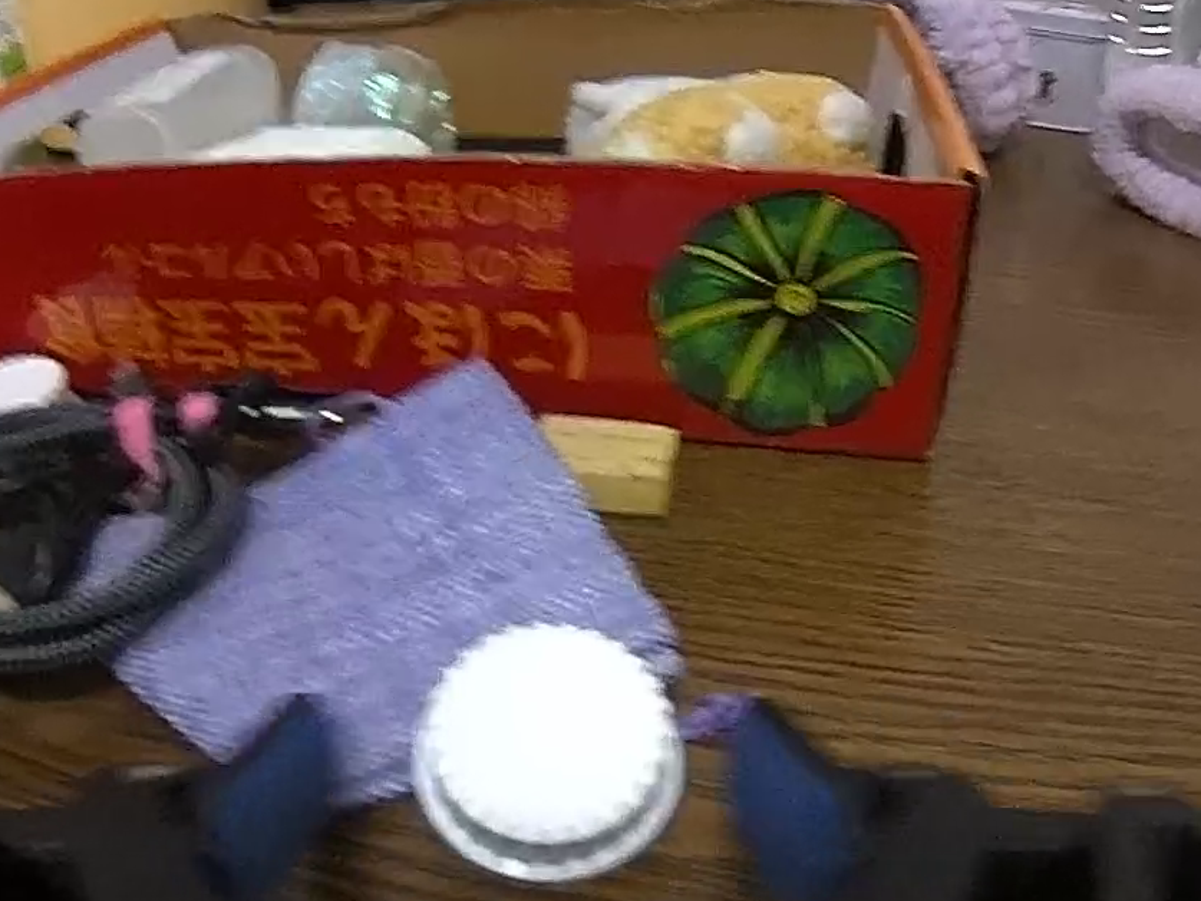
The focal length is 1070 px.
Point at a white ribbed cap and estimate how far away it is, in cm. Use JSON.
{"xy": [550, 774], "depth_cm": 15.0}
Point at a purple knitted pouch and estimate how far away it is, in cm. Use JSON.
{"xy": [389, 551], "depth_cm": 20.4}
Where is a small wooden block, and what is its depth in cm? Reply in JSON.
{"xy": [619, 465], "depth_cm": 22.9}
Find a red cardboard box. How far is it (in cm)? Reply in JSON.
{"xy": [389, 279], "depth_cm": 24.5}
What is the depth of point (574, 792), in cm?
14.8
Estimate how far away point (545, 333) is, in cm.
24.4
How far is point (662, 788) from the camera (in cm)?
15.4
